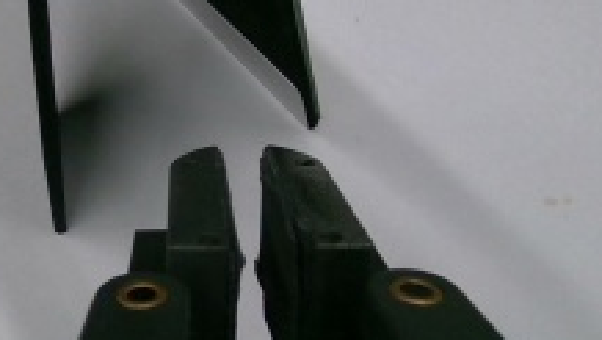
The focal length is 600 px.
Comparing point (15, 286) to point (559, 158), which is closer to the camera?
point (15, 286)

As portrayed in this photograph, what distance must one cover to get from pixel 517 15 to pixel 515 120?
0.157ft

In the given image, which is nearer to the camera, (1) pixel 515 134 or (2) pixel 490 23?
(1) pixel 515 134

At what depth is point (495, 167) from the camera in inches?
8.22

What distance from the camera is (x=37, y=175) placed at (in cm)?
19.1

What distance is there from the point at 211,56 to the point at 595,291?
143mm

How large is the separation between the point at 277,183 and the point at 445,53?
153mm

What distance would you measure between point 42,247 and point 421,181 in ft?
0.404

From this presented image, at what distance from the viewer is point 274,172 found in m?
0.098

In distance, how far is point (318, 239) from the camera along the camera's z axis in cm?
7.8

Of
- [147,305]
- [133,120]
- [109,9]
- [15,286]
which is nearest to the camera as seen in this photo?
[147,305]

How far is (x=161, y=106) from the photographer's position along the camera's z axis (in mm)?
208

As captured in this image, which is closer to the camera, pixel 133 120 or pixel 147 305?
pixel 147 305

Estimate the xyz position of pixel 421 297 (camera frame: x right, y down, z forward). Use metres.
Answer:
(0.014, 0.015, 0.076)

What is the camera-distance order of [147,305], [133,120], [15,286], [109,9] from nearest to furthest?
[147,305] < [15,286] < [133,120] < [109,9]

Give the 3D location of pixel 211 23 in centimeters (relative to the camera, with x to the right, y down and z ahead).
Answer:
(-3.5, -5.6, 22.8)

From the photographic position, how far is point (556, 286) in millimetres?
192

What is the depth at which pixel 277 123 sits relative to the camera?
0.686 ft

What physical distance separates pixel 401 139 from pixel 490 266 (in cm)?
4.8

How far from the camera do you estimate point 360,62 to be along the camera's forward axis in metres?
0.224

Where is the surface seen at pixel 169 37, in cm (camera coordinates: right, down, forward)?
(-5.0, -5.1, 22.3)

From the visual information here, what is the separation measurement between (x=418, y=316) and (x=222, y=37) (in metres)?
0.174

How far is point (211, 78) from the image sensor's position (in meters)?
0.215
